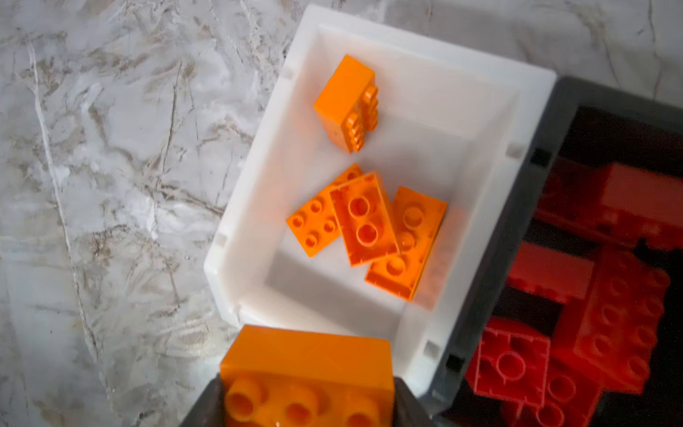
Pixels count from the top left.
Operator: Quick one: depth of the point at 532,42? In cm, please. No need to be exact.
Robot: The point at 532,42 sits about 22 centimetres away.
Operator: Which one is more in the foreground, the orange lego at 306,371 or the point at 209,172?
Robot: the orange lego at 306,371
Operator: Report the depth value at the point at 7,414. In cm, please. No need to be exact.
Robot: It's roughly 26 centimetres from the lens.
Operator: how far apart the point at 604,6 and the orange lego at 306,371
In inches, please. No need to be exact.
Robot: That's roughly 11 inches.
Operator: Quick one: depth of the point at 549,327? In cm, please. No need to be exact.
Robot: The point at 549,327 sits about 20 centimetres away.
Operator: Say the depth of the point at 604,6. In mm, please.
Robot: Close to 218 millimetres.
